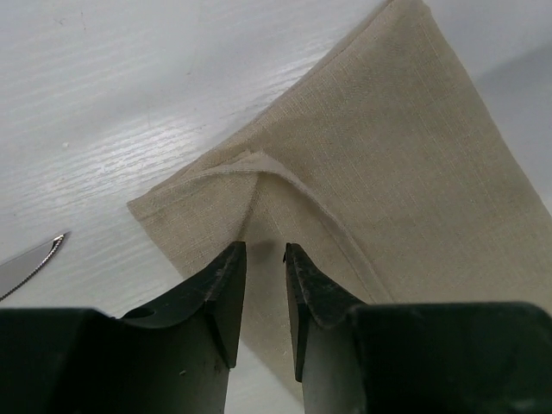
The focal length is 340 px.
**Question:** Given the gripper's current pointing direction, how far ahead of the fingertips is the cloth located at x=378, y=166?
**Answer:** 5.1 cm

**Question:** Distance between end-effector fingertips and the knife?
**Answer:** 12.6 cm

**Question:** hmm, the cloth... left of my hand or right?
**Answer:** right

